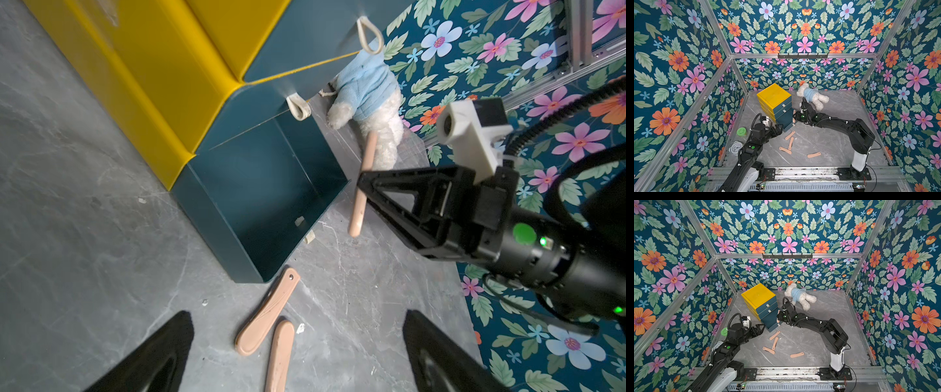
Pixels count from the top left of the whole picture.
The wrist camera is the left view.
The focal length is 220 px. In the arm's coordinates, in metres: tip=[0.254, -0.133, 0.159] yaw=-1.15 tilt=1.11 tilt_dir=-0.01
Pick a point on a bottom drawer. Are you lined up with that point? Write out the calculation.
Bottom drawer: pixel (258, 182)
Where the gripper would land if it went straight down: (195, 319)
Offset right in the picture ≈ 0.042 m
Offset up in the picture ≈ 0.145 m
Picture right, in the arm's axes = (cos(yaw), sin(yaw)) = (cos(-1.15), sin(-1.15)) = (0.408, -0.913)
Picture up, in the arm's axes = (-sin(yaw), cos(yaw)) = (0.913, 0.408)
Move = offset right × picture right + offset up × picture up = 0.042 × (0.408, -0.913) + 0.145 × (0.913, 0.408) = (0.150, 0.021) m
Goal = tip + move = (0.254, -0.133) + (0.150, 0.021) = (0.404, -0.112) m
Length of the move = √(0.150² + 0.021²) = 0.151 m
Lined up (within 0.02 m)? 0.151 ≥ 0.02, so no
